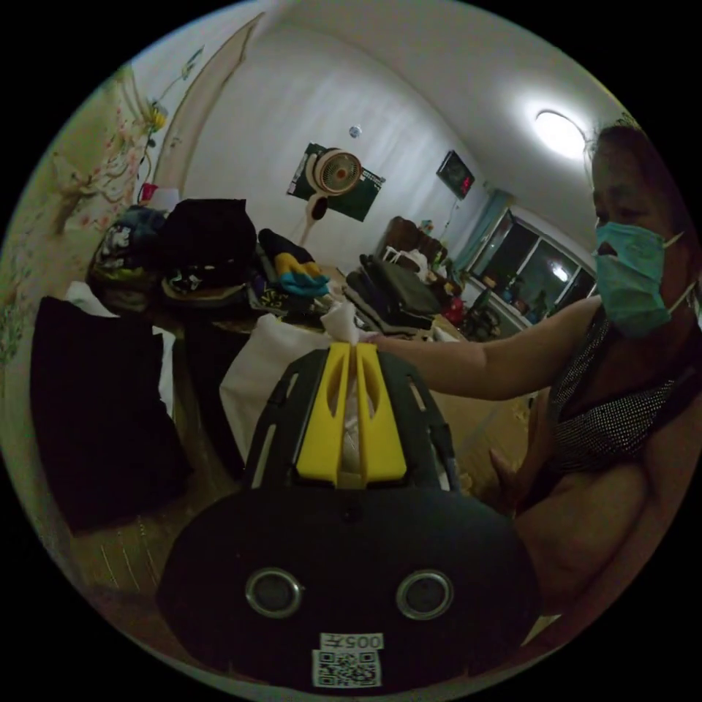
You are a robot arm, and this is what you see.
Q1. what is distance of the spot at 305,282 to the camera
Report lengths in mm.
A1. 1052

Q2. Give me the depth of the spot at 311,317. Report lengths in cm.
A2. 119.2

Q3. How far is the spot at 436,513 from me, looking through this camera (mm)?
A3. 45

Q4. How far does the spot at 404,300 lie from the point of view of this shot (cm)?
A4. 133.0

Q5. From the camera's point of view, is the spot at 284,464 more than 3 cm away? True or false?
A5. true

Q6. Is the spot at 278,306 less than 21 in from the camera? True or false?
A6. false

